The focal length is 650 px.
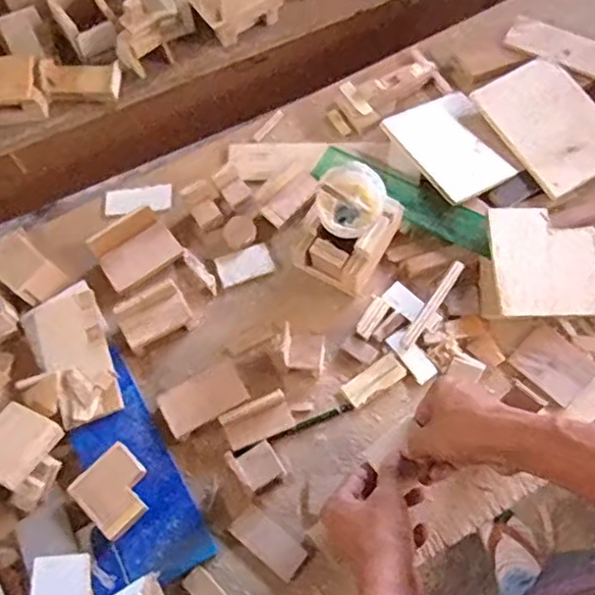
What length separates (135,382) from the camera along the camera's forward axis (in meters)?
0.664

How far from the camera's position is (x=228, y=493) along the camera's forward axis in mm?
636

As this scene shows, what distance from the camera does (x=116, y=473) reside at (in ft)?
2.007

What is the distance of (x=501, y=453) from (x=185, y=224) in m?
0.428

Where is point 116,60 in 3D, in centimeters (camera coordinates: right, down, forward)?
(-22.1, -29.0, 78.8)

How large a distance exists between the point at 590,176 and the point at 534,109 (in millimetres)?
104

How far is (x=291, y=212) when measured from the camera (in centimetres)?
73.4

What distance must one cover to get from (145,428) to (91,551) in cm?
12.0

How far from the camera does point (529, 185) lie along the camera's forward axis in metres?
0.736

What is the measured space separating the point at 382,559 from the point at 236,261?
14.11 inches

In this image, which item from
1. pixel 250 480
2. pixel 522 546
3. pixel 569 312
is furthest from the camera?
pixel 522 546

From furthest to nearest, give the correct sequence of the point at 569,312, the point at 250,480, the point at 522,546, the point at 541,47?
the point at 522,546, the point at 541,47, the point at 569,312, the point at 250,480

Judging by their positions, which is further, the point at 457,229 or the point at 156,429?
the point at 457,229

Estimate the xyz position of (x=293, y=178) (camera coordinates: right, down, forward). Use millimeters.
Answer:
(-5, -137, 739)

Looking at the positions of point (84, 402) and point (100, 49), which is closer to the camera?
point (84, 402)

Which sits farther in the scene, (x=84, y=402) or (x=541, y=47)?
(x=541, y=47)

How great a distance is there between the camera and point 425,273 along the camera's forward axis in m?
0.704

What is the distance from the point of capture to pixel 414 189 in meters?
0.729

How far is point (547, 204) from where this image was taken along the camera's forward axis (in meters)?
0.731

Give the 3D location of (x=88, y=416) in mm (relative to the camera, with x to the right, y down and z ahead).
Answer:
(-206, 118, 636)

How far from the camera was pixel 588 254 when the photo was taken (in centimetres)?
69.8

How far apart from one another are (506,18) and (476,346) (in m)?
0.464

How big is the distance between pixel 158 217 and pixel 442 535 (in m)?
0.451
